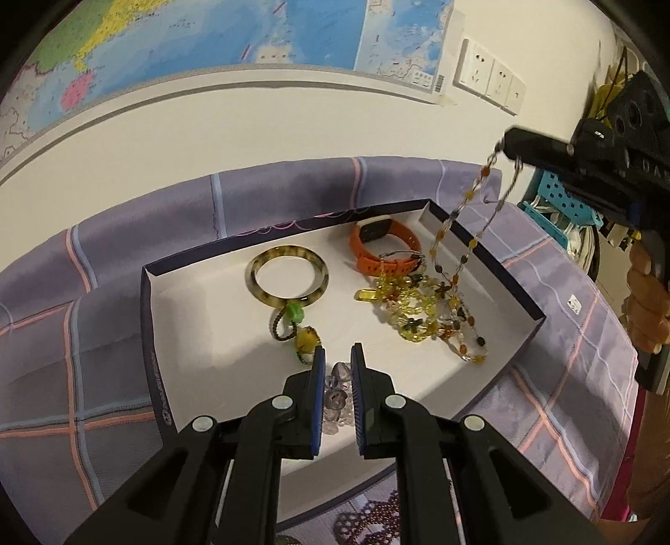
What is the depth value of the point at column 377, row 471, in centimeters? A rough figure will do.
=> Seen from the camera, the point at column 377, row 471 lies at a depth of 12 centimeters.
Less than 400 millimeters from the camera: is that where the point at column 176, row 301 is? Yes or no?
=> yes
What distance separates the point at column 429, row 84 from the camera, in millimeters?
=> The point at column 429, row 84 lies at roughly 250 millimeters from the camera.
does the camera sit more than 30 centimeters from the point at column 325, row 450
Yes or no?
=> no
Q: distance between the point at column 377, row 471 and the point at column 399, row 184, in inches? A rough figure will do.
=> The actual distance between the point at column 377, row 471 and the point at column 399, row 184 is close to 13 inches.
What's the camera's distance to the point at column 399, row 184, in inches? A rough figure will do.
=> The z-distance from the camera to the point at column 399, row 184 is 13 inches.
